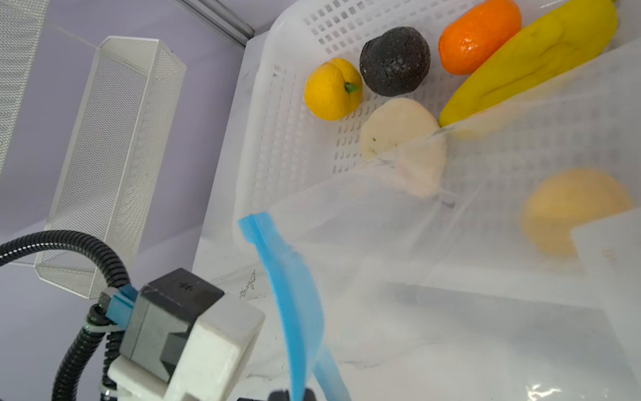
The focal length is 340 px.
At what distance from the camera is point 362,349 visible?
1.123ft

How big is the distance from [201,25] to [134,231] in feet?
1.327

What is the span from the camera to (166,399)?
114mm

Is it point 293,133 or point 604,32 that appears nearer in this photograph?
point 604,32

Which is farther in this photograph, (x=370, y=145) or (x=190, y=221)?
(x=190, y=221)

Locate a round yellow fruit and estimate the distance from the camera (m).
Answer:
[333, 90], 0.379 m

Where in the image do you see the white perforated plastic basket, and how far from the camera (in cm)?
(360, 11), 35.4 cm

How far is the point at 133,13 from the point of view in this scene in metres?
0.551

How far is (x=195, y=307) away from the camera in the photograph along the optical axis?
12.0cm

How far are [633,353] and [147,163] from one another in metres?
0.505

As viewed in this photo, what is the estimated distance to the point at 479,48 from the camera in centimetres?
28.9

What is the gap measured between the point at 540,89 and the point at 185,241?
58.5cm

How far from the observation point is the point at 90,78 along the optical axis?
487 millimetres

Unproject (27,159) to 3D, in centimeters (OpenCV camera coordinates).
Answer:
(-42.0, -5.5, 44.5)

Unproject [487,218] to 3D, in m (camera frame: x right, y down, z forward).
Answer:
(0.137, 0.014, 0.296)

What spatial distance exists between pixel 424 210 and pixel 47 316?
1.862ft

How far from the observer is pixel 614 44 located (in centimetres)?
27.6

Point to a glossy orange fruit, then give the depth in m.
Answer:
[480, 35], 0.287 m

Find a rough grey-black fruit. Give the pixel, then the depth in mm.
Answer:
(395, 61), 337 mm

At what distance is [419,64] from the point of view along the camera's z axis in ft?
1.096

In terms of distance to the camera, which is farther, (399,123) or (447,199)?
(447,199)
